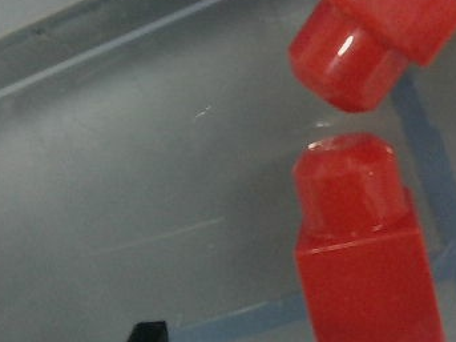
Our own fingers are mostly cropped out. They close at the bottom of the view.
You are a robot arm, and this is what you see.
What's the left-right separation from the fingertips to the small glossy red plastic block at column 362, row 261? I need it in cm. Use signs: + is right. +0.1
